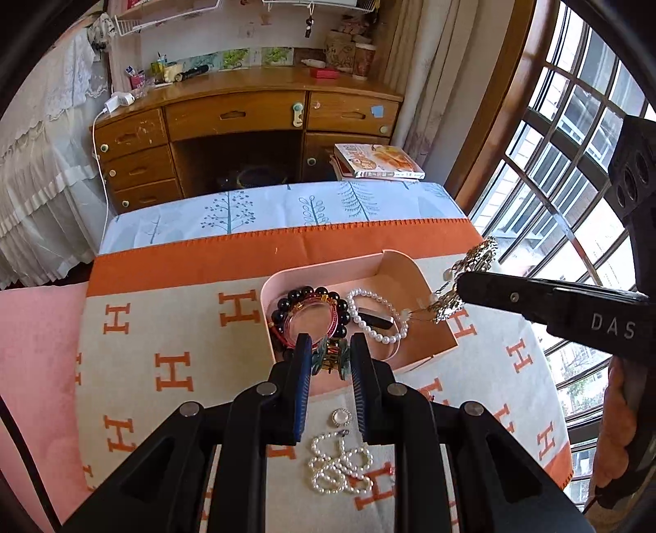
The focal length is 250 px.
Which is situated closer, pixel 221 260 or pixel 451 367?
pixel 451 367

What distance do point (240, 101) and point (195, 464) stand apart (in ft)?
2.95

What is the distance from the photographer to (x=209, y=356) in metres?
0.24

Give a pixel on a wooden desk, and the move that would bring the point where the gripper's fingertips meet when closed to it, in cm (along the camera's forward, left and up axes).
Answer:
[246,115], offset (56.0, 26.9, 58.4)

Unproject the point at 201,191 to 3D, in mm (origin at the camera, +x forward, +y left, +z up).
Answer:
(1040, 595, 411)

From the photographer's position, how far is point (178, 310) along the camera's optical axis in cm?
26.2

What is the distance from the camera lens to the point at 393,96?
70.1cm

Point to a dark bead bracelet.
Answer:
(287, 304)

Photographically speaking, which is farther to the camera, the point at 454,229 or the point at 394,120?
the point at 394,120

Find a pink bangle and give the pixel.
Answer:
(312, 320)

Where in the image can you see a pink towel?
(37, 349)

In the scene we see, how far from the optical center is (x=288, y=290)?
28.1 cm

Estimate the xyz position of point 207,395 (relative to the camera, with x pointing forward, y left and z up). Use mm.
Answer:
(217, 121, -119)

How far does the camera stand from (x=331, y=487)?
179 millimetres

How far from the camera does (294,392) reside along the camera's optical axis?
0.08m

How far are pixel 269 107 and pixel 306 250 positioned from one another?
0.66 metres

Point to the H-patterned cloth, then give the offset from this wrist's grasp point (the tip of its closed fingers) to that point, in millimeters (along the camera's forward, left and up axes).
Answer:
[172,328], offset (118, 178, -23)

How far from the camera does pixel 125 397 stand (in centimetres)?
19.1

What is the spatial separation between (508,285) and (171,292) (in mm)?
334

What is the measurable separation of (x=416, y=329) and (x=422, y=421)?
0.23 meters

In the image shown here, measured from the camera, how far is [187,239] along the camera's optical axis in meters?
0.32

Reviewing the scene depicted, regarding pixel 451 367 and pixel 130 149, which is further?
pixel 130 149

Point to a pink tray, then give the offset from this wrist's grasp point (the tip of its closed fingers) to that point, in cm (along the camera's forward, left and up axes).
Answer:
[411, 266], offset (15.3, -9.9, 4.8)
